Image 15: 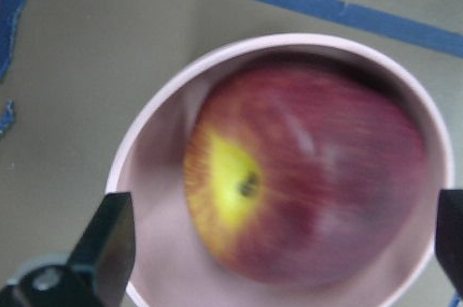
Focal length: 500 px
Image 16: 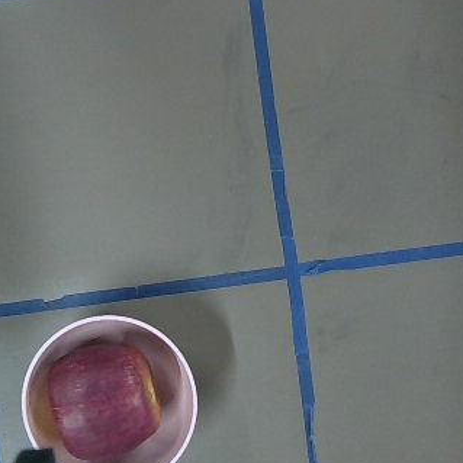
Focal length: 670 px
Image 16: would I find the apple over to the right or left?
left
